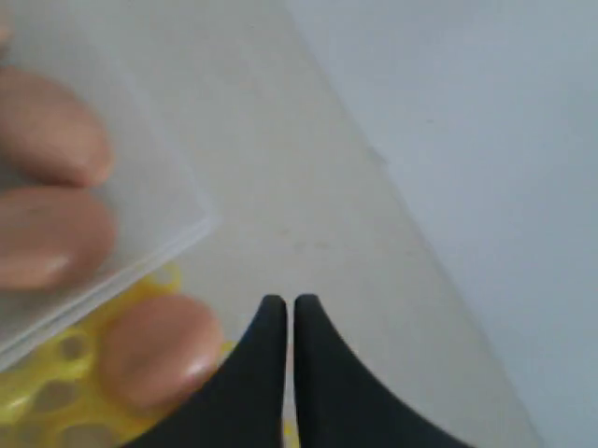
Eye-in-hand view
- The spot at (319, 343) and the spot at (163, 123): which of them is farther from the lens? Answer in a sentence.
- Comparing how far the spot at (319, 343) and the spot at (163, 123) are from the camera, the farther is the spot at (163, 123).
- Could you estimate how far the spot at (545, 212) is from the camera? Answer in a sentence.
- The spot at (545, 212) is at a depth of 373mm.
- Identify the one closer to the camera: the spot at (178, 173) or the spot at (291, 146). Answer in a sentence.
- In the comparison between the spot at (178, 173) and the spot at (291, 146), the closer to the camera is the spot at (178, 173).
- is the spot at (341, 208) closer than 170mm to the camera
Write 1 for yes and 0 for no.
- 0
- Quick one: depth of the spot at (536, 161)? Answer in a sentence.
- In camera coordinates, the spot at (536, 161) has a depth of 354mm.
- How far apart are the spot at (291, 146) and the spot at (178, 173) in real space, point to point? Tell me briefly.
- Straight-line distance, the spot at (291, 146) to the spot at (178, 173): 105mm.
